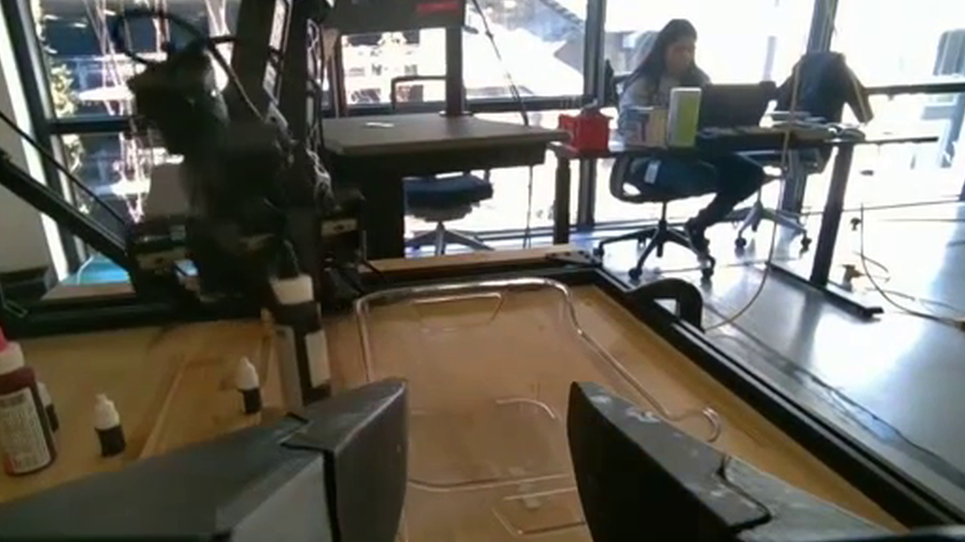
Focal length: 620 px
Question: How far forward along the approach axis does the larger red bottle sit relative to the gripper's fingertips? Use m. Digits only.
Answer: 0.282

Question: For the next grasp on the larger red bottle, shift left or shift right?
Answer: left

